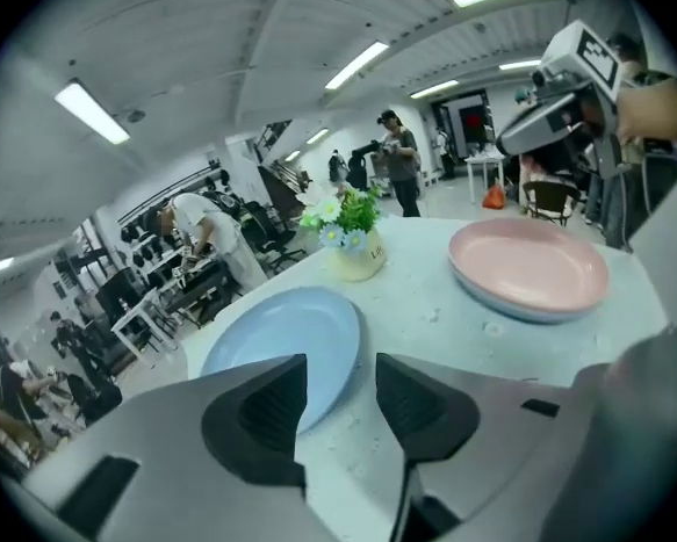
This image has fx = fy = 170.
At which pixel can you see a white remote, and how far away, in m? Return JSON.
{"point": null, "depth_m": null}
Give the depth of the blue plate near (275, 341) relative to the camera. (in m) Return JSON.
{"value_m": 0.269}
